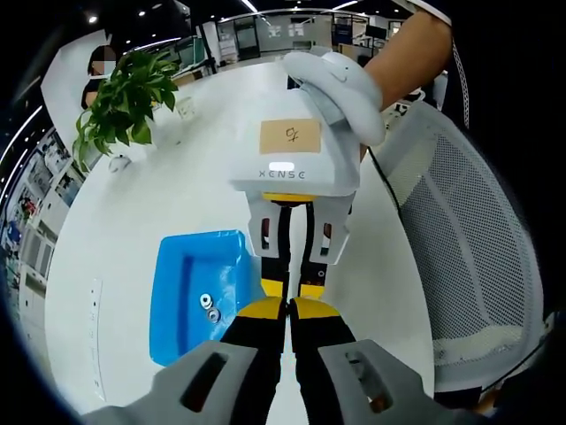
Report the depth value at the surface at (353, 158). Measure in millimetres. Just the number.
93
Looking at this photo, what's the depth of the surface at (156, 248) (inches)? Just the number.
10.4
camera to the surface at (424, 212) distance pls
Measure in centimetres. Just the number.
26.7
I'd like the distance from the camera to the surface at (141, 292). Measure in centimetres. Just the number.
21.6
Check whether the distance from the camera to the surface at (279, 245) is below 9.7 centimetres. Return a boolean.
False
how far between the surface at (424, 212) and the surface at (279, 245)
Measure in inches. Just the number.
10.8
